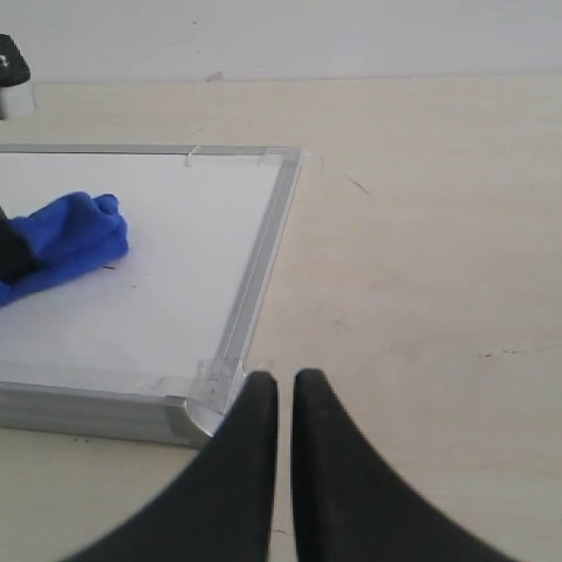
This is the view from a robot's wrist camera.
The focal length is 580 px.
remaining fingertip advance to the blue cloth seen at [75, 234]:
28.9 cm.
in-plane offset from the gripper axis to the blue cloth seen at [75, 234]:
Left by 14.7 cm, then down by 5.6 cm.
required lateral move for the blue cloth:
Left.
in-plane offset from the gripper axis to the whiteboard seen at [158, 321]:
Left by 8.2 cm, then down by 9.9 cm.
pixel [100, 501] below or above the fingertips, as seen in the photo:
Below.
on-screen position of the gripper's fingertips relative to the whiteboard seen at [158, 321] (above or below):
Below.
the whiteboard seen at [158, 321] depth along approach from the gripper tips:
23.8 cm.
